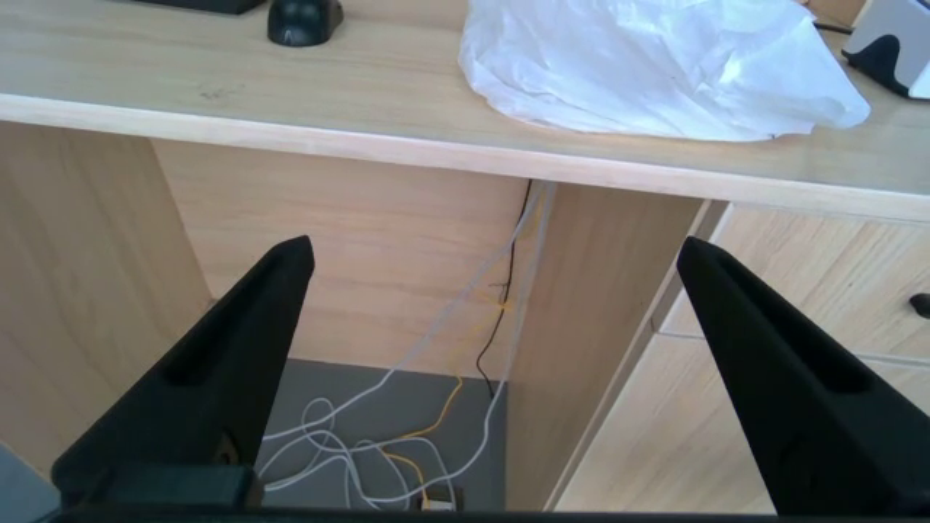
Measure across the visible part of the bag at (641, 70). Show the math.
Real size: about 22.1 cm
Edge pixels: (464, 70), (842, 70)
Apparent size = 842 - 464 = 378 px
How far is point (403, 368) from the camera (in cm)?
127.5
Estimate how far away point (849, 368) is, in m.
0.086
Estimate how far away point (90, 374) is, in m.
0.801
